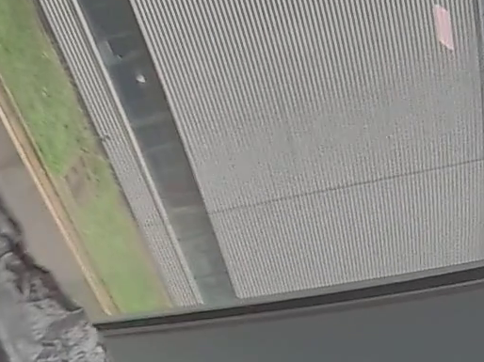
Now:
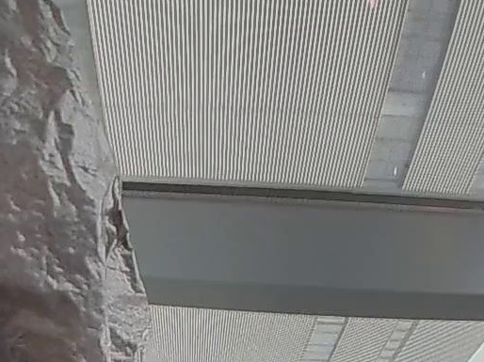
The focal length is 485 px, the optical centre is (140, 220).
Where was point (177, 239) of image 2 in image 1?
[319, 341]
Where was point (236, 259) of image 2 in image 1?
[387, 347]
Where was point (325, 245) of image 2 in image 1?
[474, 309]
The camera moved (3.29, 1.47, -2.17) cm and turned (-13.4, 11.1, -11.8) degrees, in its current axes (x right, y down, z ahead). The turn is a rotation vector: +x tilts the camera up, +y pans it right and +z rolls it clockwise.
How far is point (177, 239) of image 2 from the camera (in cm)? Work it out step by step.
Same point in image 1: (319, 341)
Lens distortion: too large to triangulate
Depth by eye ≈ 62.4 cm
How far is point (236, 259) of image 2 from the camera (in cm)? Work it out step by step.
Same point in image 1: (387, 347)
Lens distortion: too large to triangulate
Depth by eye ≈ 59.9 cm
